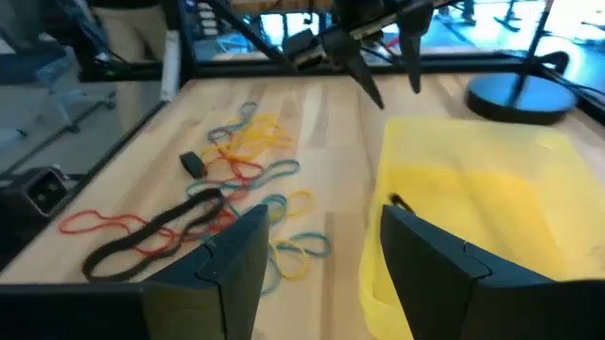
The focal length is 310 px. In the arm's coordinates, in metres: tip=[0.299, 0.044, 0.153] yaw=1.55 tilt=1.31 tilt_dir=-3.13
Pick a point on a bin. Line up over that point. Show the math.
Bin: pixel (492, 188)
Going straight down, the gripper lands: below the image
Gap right in the image ≈ 0.197 m
Gap up in the image ≈ 0.202 m
Image right, in the arm's axes = (cos(yaw), sin(yaw)) = (cos(1.55), sin(1.55)) = (0.021, 1.000)
Image up, in the arm's axes = (-sin(yaw), cos(yaw)) = (-1.000, 0.021)
Move = gap right × image right + gap up × image up = 0.197 × (0.021, 1.000) + 0.202 × (-1.000, 0.021) = (-0.198, 0.201) m
Target = tip + move = (0.299, 0.044) + (-0.198, 0.201) = (0.101, 0.245) m
Distance to move = √((-0.198)² + 0.201²) = 0.282 m
Lined up before the move (within 0.02 m)? 0.282 ≥ 0.02, so no
